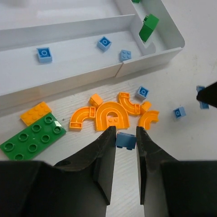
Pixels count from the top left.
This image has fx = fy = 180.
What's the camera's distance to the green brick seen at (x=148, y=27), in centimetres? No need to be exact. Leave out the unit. 29
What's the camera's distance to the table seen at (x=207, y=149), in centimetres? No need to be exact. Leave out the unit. 31
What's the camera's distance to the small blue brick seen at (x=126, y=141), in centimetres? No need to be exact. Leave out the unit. 14
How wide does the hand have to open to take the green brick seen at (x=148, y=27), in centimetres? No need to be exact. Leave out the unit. 2
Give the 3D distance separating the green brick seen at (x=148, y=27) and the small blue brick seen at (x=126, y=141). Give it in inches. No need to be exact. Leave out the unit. 9
